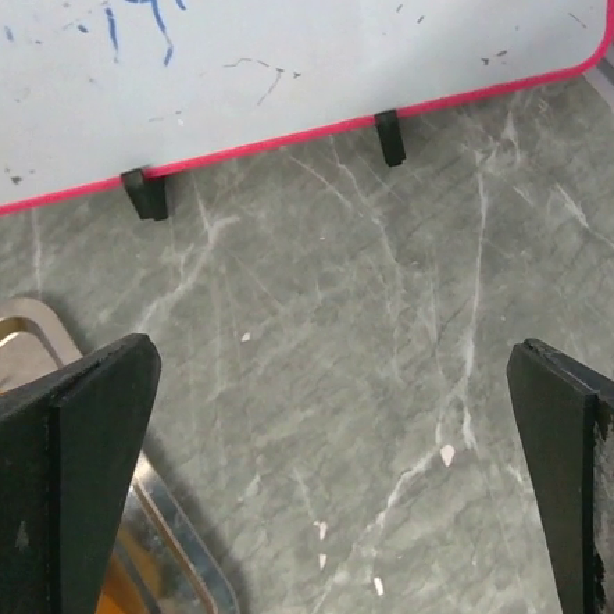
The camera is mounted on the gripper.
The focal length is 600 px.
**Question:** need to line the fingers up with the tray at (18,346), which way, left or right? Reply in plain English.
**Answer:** The tray at (18,346) is positioned to the gripper's left.

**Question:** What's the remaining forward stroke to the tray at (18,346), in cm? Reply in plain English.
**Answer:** The gripper's remaining advance to be level with the tray at (18,346) is 12.8 cm.

